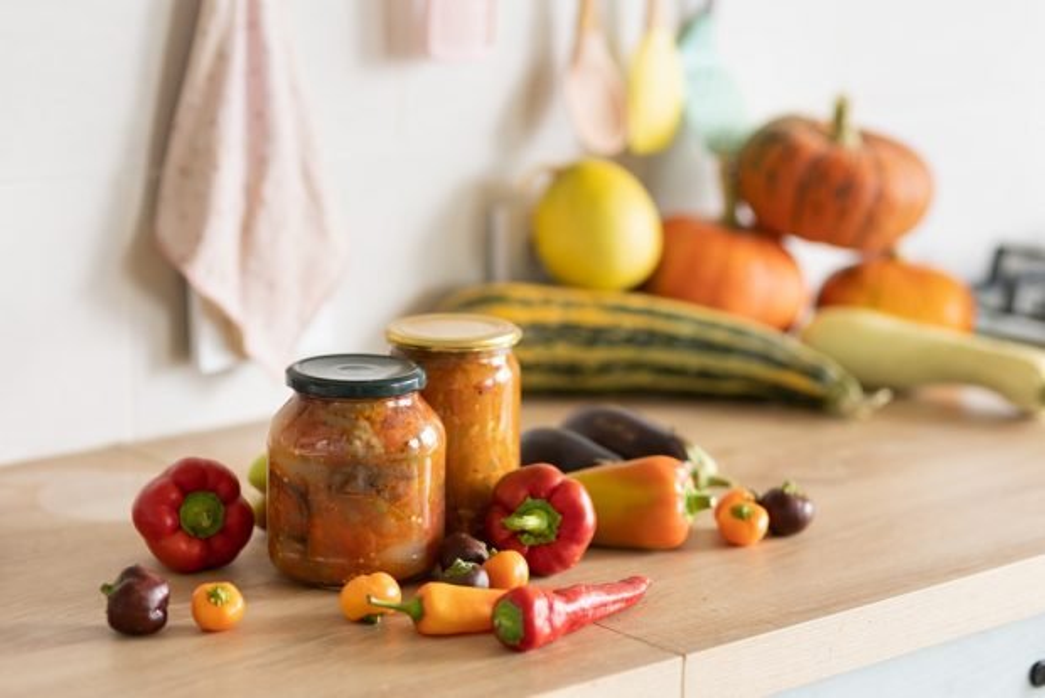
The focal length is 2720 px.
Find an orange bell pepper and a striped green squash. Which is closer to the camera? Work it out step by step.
Orange bell pepper: at (643, 501), depth: about 177.7 cm
Striped green squash: at (656, 348), depth: about 218.9 cm
Compare the depths: 177.7 < 218.9
Closer to the camera: orange bell pepper
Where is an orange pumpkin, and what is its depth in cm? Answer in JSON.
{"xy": [833, 182], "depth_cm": 227.0}
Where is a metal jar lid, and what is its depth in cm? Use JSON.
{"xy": [354, 376], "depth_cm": 166.3}
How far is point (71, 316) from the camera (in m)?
1.967
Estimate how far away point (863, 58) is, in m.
2.508
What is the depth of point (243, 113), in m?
1.999
